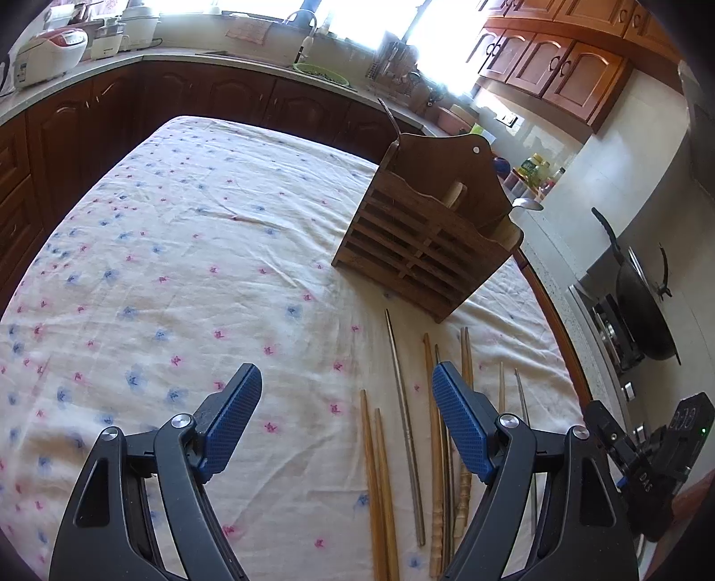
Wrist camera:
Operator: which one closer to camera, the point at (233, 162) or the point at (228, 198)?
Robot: the point at (228, 198)
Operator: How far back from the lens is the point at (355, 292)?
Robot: 27.0cm
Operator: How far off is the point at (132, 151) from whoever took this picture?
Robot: 27.1cm
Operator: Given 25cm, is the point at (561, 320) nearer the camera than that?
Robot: nope
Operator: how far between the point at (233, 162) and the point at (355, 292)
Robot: 25.5cm
